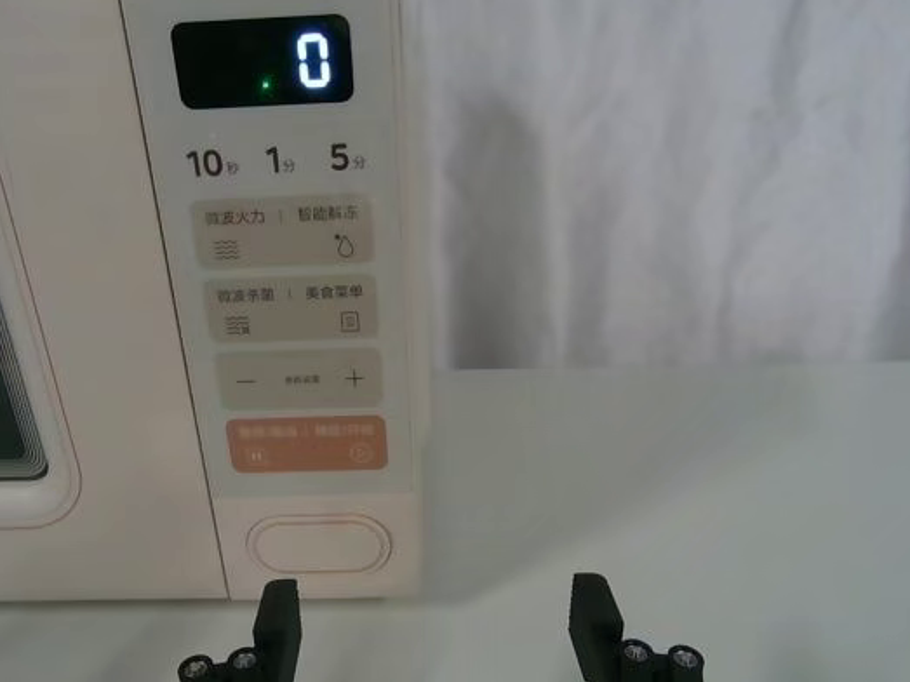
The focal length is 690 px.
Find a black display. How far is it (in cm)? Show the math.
Position in the image: (270, 61)
Endpoints: (175, 67), (351, 57)
Size in pixels = √((351 − 175)² + (67 − 57)²) = 176 px
Physical size ≈ 5.2 cm
Distance from the camera = focal length × physical size ÷ size in pixels = 690 × 5.2 ÷ 176 = 20.4 cm
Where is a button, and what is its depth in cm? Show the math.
Position in the image: (286, 543)
Endpoints: (247, 544), (390, 544)
Size in pixels = 390 − 247 = 143 px
Physical size ≈ 5.7 cm
Distance from the camera = focal length × physical size ÷ size in pixels = 690 × 5.7 ÷ 143 = 27.5 cm
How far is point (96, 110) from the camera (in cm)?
20.8
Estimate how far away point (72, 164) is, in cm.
21.5
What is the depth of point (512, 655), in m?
0.273
